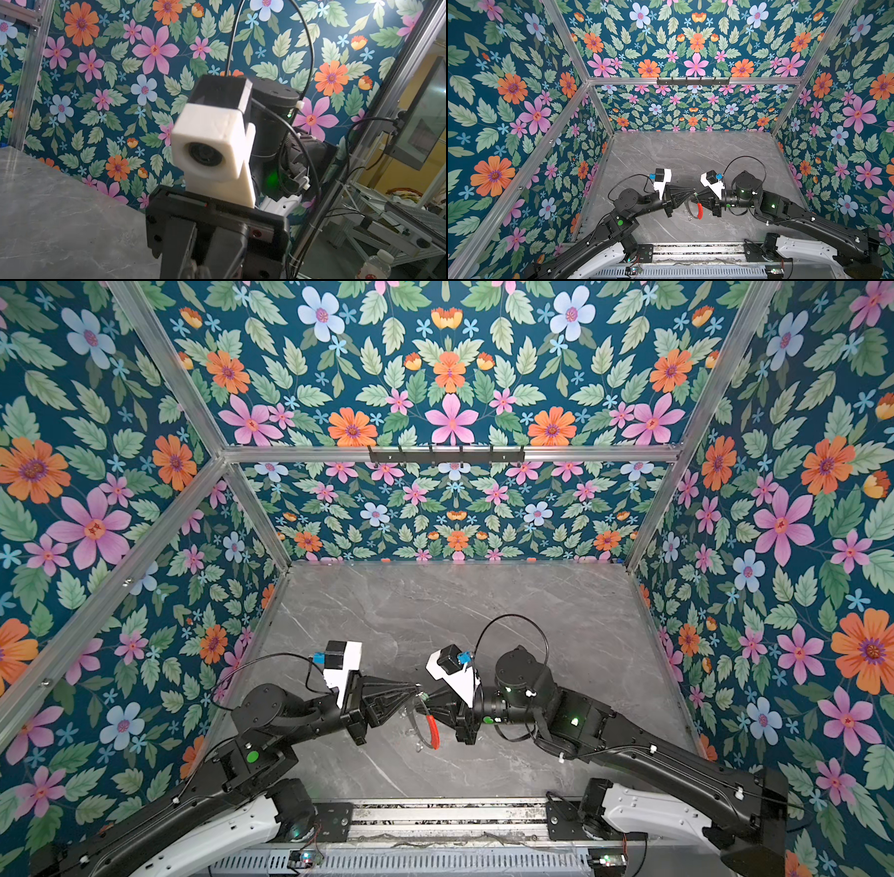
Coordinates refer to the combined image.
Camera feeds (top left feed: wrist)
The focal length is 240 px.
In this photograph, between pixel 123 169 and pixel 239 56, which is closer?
pixel 239 56

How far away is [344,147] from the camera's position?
0.72m

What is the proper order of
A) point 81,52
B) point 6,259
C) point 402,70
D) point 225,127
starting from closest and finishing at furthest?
point 225,127, point 6,259, point 402,70, point 81,52

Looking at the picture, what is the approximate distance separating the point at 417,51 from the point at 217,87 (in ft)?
2.40

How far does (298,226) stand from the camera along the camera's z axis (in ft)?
2.48

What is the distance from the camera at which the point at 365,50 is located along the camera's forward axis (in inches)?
26.69

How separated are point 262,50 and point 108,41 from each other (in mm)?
463

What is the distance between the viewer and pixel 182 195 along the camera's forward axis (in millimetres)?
184

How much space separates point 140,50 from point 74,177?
1.557ft

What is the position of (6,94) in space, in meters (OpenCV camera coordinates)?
(-0.681, -0.133, 0.674)

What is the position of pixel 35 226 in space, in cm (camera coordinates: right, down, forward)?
(-43.2, 18.7, 49.7)

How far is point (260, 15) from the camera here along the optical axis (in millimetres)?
669

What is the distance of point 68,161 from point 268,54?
0.74 m

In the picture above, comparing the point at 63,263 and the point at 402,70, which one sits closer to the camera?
the point at 63,263

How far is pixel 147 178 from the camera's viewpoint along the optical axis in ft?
2.55

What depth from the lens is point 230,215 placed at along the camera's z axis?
0.17 meters

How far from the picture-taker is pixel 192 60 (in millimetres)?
702
